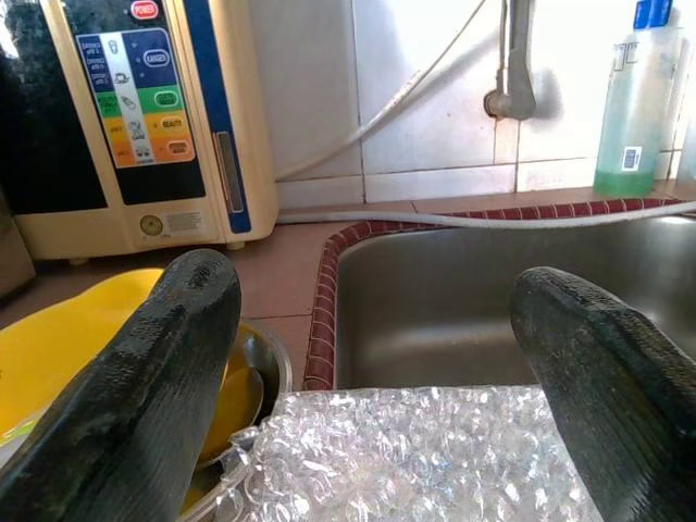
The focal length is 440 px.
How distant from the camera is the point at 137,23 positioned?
13.01 inches

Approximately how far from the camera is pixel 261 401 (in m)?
0.216

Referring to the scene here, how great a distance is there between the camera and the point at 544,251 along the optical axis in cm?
48.6

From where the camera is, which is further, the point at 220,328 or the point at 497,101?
the point at 497,101

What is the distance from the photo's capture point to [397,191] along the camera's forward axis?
56.0 centimetres

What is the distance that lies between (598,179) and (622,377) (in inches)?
21.00

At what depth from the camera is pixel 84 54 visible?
1.104 feet

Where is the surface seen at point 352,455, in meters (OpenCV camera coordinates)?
(0.000, 0.065, 0.146)

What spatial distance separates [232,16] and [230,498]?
1.134ft

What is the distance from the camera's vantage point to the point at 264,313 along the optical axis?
32.8 centimetres

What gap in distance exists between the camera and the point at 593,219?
18.37 inches

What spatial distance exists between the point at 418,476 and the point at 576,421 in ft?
0.247

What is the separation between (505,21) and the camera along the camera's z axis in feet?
1.528

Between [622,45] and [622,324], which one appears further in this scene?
[622,45]

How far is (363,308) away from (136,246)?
233mm

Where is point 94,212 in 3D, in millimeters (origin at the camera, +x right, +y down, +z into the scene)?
(-228, -42, 384)

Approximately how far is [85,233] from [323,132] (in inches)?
11.04

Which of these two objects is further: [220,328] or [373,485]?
[373,485]

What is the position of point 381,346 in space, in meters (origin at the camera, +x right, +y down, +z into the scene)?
(0.033, 0.097, 0.496)

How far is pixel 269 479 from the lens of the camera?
0.141 m

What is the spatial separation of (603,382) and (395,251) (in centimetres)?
41.3

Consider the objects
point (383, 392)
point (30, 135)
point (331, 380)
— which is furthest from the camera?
point (30, 135)

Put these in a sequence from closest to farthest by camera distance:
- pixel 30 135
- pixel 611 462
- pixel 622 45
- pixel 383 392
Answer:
pixel 611 462 < pixel 383 392 < pixel 30 135 < pixel 622 45
